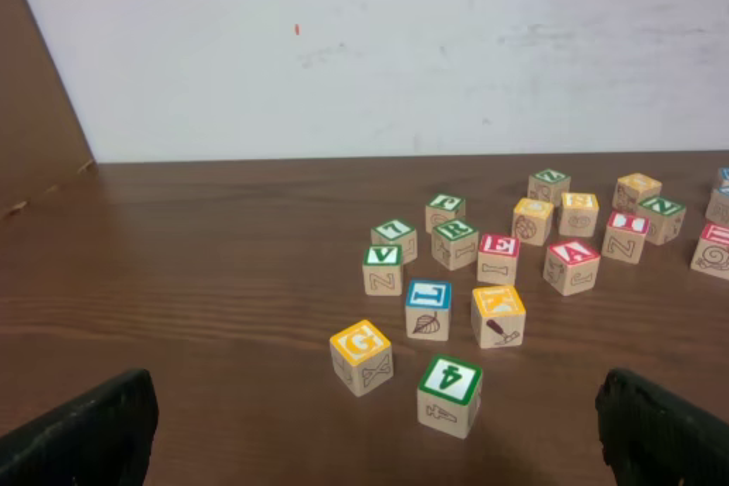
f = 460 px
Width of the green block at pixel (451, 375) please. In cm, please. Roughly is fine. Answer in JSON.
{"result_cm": 3}
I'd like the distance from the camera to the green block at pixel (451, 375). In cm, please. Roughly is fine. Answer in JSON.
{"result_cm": 26}
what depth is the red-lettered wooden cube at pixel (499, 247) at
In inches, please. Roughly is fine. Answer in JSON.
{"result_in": 14}
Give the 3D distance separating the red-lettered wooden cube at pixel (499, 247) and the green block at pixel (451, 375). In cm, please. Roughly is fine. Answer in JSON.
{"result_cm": 14}
